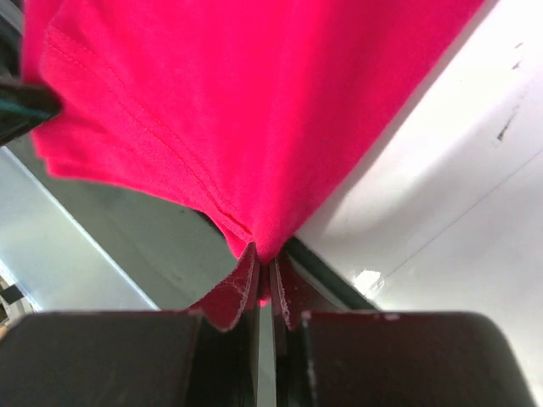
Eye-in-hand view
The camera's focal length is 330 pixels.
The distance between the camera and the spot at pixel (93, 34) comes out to 0.143 meters.
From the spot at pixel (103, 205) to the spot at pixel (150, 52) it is 0.132 meters.
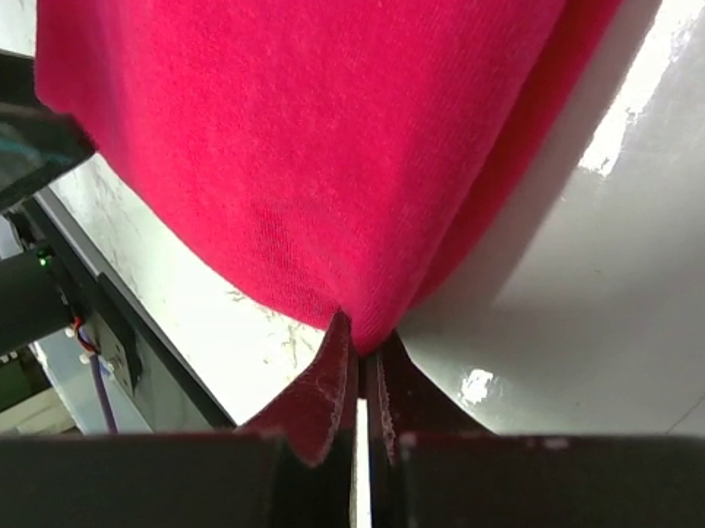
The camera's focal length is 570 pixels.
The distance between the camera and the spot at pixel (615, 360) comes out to 0.101 meters.
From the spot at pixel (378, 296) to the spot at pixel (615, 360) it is 0.046 meters.
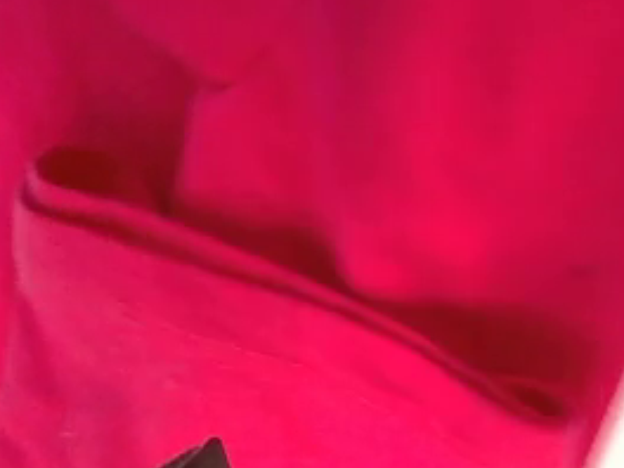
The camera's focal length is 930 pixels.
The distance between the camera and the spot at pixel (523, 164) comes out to 0.174 meters.
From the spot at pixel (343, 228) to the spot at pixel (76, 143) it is 0.079 meters.
